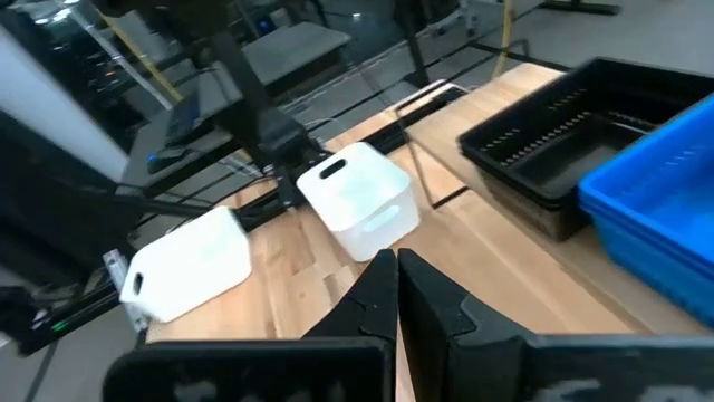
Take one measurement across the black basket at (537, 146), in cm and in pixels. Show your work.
Real span ≈ 17.0 cm
Edge pixels: (503, 201), (634, 65)
Apparent span = √((634 - 503)² + (201 - 65)²) = 189 px
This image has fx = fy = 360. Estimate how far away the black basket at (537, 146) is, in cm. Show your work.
Distance from the camera = focal length × real span / apparent span = 360 × 17.0 / 189 = 32.4 cm
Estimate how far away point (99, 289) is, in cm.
75.7
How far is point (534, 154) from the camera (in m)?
0.34
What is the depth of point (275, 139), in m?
0.64
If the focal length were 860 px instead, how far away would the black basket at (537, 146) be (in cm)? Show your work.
Distance from the camera = focal length × real span / apparent span = 860 × 17.0 / 189 = 77.4 cm
